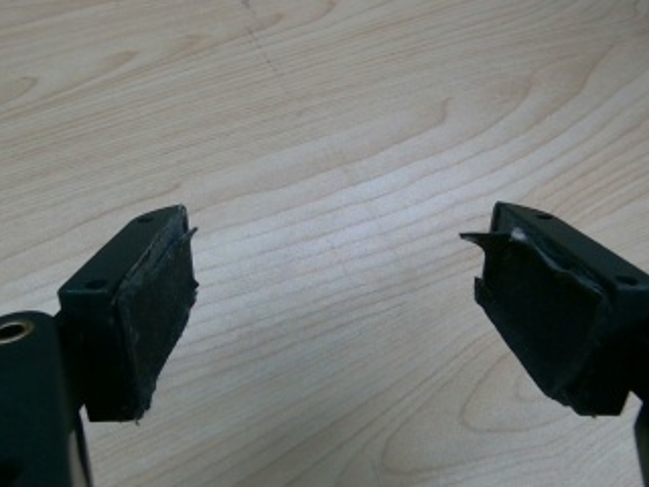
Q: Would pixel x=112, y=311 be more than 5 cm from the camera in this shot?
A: Yes
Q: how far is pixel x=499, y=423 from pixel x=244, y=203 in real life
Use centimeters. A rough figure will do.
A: 13 cm
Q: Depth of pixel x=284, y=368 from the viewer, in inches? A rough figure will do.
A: 6 in
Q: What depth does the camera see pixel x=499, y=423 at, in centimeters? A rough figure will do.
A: 15 cm
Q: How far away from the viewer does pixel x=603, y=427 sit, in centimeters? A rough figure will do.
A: 15 cm
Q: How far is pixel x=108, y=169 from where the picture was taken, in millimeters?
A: 192 mm
